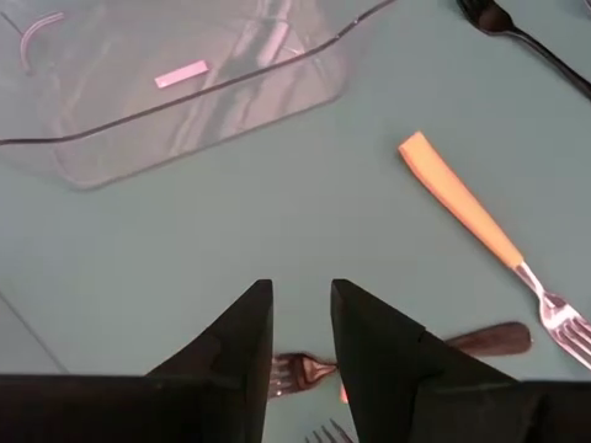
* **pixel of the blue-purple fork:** Not in this picture.
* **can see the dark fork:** Yes.
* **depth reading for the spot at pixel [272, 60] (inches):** 11.8
